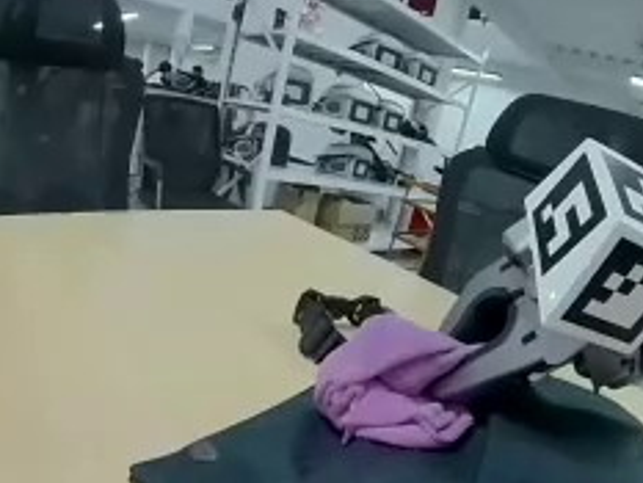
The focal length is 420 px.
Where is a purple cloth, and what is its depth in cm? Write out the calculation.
Pixel: (373, 379)
Edges: (388, 443), (404, 322)
Apparent size = √((404 − 388)² + (443 − 322)²) = 122 px
Physical size ≈ 8.6 cm
Depth = focal length × physical size / apparent size = 420 × 8.6 / 122 = 29.6 cm
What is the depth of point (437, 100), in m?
3.212
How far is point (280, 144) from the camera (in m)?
2.473
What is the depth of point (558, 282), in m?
0.196
